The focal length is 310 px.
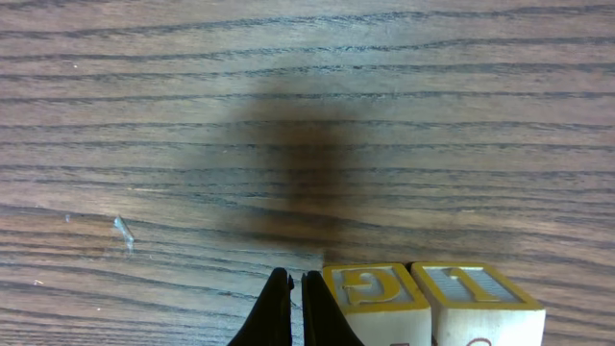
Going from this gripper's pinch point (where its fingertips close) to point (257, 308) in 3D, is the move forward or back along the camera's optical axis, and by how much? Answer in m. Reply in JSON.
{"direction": "back", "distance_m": 0.025}

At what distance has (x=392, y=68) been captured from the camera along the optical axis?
0.106 m

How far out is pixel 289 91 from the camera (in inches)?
4.20

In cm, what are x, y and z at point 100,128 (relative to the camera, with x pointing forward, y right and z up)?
(10.8, -7.2, 1.5)

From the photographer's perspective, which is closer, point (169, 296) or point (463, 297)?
point (463, 297)

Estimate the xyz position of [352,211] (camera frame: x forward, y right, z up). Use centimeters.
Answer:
(11.3, 1.7, -1.5)

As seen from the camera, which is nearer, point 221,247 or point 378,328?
point 378,328

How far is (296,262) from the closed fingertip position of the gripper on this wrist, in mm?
21

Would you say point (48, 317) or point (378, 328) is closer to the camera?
point (378, 328)

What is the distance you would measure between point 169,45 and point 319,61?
2.00 inches

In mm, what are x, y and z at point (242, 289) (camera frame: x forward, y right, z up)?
(117, -23, -45)

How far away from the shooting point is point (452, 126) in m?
0.108

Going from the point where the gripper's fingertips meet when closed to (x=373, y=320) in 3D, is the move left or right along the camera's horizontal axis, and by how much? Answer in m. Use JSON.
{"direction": "right", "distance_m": 0.019}

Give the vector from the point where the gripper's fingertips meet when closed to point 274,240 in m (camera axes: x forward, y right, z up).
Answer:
(0.020, -0.011, 0.010)

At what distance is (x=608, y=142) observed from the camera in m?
0.109

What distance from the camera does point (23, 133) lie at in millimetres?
109

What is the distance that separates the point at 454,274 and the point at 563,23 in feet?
0.301

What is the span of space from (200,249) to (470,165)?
10.2 centimetres

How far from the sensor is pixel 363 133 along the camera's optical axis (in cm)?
10.9

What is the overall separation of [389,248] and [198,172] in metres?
0.075

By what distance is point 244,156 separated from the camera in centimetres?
11.0

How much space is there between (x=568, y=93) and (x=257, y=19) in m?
0.110

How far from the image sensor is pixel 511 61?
10.5 centimetres

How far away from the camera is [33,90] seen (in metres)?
0.107

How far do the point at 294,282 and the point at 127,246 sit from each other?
0.208ft
